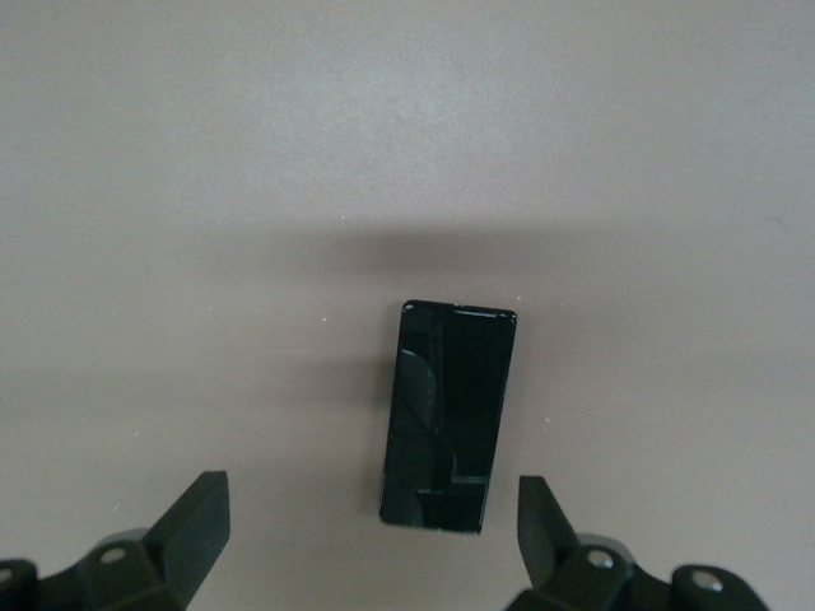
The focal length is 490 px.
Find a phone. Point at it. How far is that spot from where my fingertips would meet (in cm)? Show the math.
Where the fingertips would meet: at (378, 486), depth ≈ 16.4 cm
Phone: at (453, 350), depth ≈ 30.7 cm
Ahead = object depth - fingertip depth = 30.7 - 16.4 = 14.3 cm
Right of the fingertips ≈ 3.8 cm
Down from the fingertips ≈ -3.3 cm
Straight-line distance = sqrt(ahead^2 + right^2 + down^2) = sqrt(14.3^2 + 3.8^2 + (-3.3)^2) = 15.2 cm
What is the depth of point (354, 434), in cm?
33.2
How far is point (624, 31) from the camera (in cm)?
27.0
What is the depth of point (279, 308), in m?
0.31
